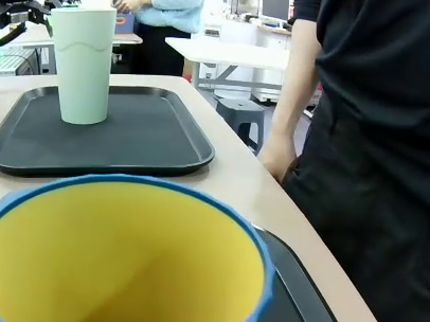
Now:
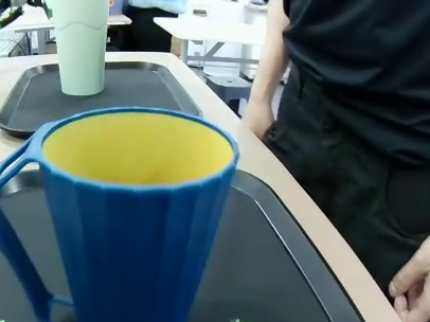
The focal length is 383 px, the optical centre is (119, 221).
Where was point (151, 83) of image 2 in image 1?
[160, 111]
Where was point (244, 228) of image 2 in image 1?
hidden
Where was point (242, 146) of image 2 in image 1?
[258, 191]
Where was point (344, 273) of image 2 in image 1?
out of view
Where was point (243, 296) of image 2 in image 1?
out of view
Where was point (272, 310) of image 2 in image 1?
out of view
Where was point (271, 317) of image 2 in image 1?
out of view
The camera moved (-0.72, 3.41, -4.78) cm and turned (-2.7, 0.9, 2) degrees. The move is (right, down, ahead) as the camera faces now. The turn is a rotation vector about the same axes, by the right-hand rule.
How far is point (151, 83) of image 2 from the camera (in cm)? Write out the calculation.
Same point in image 1: (160, 111)
Lens distortion: too large to triangulate
Depth: about 62.5 cm
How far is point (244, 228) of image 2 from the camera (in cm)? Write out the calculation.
Same point in image 1: hidden, so can't triangulate
Depth: about 29.8 cm
